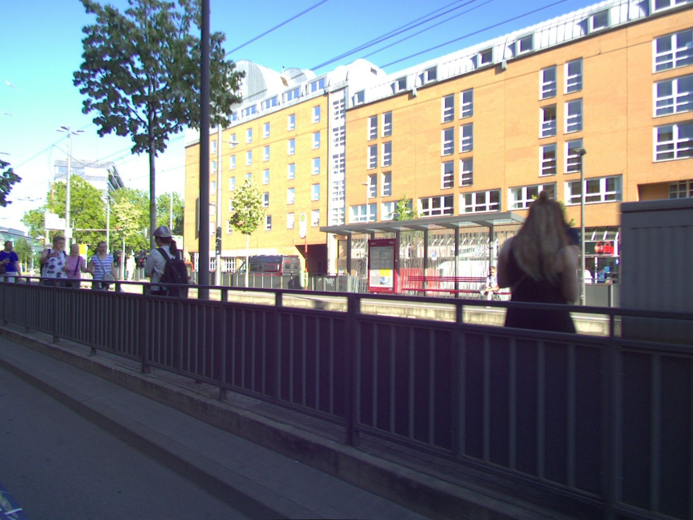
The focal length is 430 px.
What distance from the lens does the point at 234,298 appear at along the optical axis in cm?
1795

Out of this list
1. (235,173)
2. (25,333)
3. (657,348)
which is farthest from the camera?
(235,173)

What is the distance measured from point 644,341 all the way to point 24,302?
1184 cm

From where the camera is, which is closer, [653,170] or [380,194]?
[653,170]

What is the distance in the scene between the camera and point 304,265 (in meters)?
19.2

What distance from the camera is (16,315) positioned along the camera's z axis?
24.5 ft

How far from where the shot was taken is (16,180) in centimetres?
1449

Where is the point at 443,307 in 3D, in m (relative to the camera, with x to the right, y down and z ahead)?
(2.80, 1.35, 12.69)

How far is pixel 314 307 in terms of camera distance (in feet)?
49.6

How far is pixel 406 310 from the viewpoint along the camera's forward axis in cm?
1278

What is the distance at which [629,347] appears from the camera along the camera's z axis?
28.5ft

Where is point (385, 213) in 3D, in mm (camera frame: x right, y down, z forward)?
(3704, -4304, 41174)

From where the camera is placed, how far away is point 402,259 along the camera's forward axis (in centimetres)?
1676

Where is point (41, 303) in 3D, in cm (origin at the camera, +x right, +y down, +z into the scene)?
(-488, 68, 665)

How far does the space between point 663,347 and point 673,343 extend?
0.53 metres

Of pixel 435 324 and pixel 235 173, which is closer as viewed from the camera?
pixel 435 324

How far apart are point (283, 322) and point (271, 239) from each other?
3949 centimetres

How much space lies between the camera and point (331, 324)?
11346 mm

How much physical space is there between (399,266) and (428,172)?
23048mm

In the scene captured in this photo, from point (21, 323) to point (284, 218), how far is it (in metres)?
42.5

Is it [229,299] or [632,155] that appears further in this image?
[632,155]

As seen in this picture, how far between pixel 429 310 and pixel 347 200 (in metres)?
32.3

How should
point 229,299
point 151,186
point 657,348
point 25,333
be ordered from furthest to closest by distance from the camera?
point 229,299 → point 657,348 → point 25,333 → point 151,186
